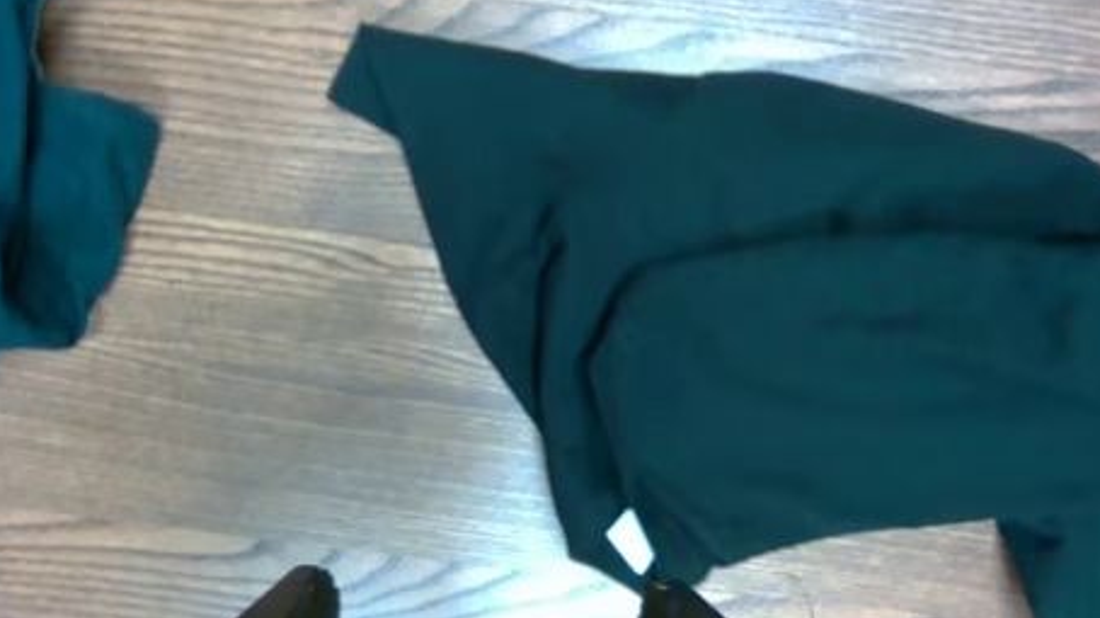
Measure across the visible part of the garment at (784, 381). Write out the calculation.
Physical span ≈ 23.9 cm
Edges: (741, 558), (856, 95)
Apparent span = √((856 - 741)² + (558 - 95)²) = 477 px
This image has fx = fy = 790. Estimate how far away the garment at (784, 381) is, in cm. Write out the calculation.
Depth = focal length × physical span / apparent span = 790 × 23.9 / 477 = 39.6 cm
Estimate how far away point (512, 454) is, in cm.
40.5
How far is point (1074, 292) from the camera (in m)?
0.368
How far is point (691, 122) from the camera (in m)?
0.377
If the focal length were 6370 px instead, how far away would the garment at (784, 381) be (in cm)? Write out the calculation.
Depth = focal length × physical span / apparent span = 6370 × 23.9 / 477 = 319.2 cm
